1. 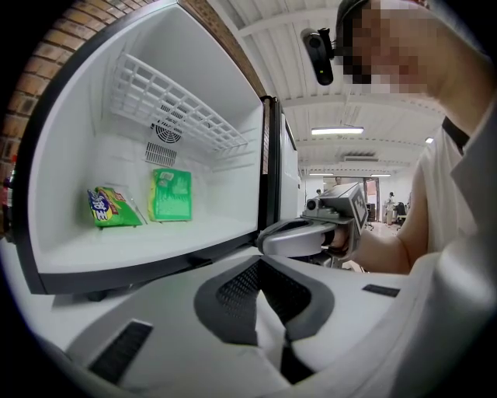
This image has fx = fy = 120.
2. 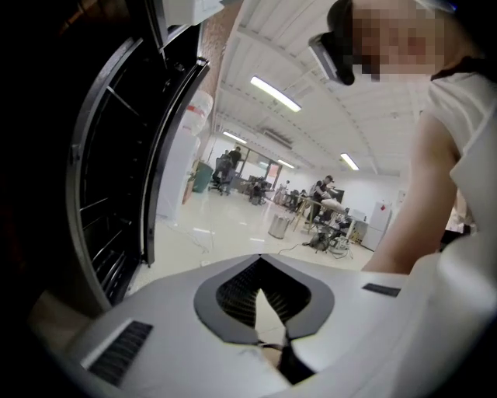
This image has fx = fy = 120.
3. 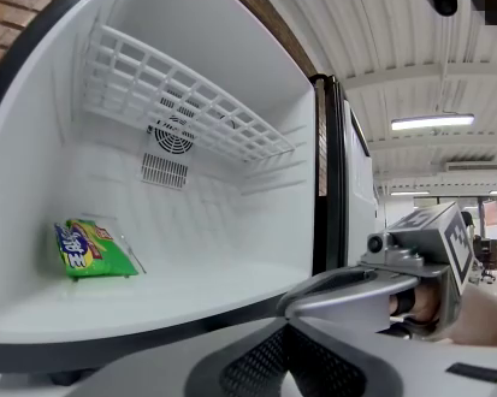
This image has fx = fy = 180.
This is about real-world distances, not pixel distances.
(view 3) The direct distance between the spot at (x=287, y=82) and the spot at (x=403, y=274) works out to 0.396 m.
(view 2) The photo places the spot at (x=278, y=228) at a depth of 1.719 m.
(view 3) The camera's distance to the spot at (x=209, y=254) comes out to 0.373 m.
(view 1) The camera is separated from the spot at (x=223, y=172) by 0.379 m.
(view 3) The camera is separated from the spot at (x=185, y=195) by 0.360 m.
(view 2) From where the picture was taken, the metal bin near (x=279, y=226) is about 1.721 m away.
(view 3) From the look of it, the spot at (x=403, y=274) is 0.107 m from the camera.
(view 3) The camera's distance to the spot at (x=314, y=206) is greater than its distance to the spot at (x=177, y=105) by 0.053 m.
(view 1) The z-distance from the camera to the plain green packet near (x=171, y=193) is 0.259 m.
